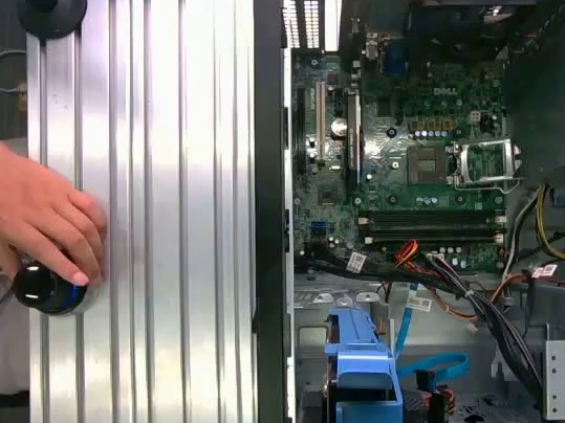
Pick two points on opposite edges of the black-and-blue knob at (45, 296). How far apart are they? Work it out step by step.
True size ≈ 4.1 cm
Opposite edges: (39, 310), (57, 275)
Size in the image = sqrt((57 - 39)^2 + (310 - 275)^2) = 39 px
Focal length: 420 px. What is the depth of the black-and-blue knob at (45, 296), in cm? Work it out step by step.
Distance = focal length * true size / size in the image = 420 * 4.1 / 39 = 44.2 cm
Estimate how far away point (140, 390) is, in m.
0.467
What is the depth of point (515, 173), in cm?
43.5
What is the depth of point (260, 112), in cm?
30.0
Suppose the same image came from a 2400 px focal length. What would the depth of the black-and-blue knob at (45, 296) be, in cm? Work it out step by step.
Distance = focal length * true size / size in the image = 2400 * 4.1 / 39 = 252.3 cm
